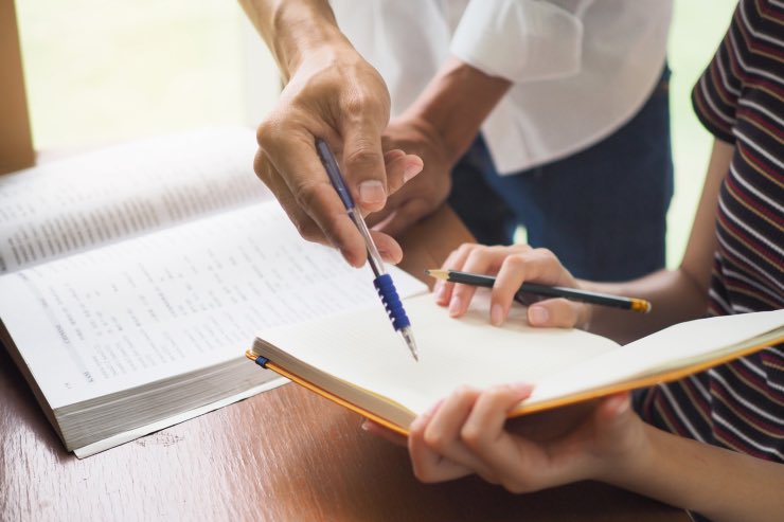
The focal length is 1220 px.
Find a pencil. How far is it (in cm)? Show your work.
Pixel: (546, 291)
Opposite edges: (425, 272), (649, 306)
Size in pixels = √((649 - 425)² + (306 - 272)²) = 227 px
True size ≈ 14.0 cm
Distance from the camera = focal length · true size / size in pixels = 1220 · 14.0 / 227 = 75.2 cm
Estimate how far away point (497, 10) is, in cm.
95.2
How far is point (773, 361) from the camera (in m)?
0.766
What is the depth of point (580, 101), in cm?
108.9
